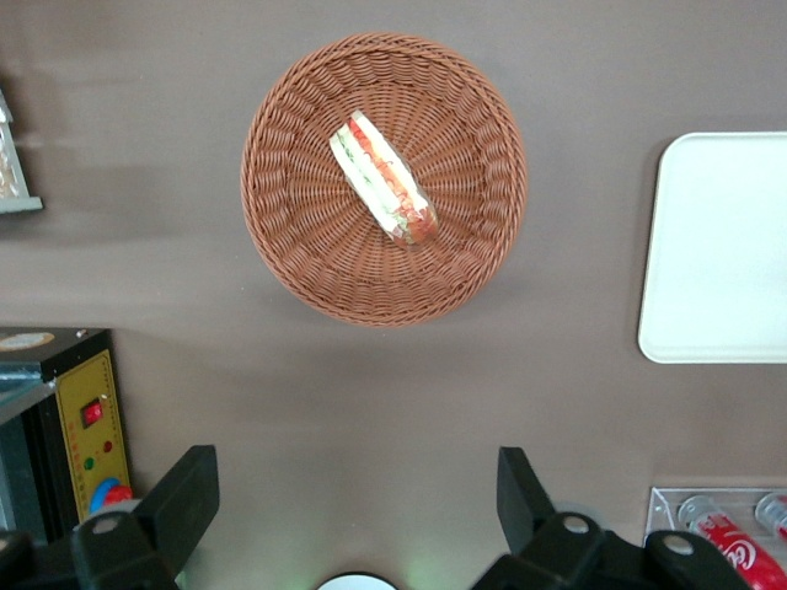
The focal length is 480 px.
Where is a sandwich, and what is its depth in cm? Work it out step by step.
Location: (384, 181)
Opposite edges: (359, 197), (405, 164)
Apparent size = sqrt((405 - 359)^2 + (197 - 164)^2) = 57 px
Real size ≈ 5.3 cm
Depth = focal length * real size / apparent size = 480 * 5.3 / 57 = 44.6 cm
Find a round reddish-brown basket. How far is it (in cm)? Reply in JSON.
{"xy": [296, 258], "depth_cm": 53.7}
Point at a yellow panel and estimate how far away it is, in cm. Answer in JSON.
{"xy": [86, 430], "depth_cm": 54.5}
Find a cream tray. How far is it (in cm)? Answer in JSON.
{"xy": [726, 246], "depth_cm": 55.3}
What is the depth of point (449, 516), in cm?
65.2
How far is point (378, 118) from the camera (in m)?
0.516
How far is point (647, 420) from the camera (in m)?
0.611
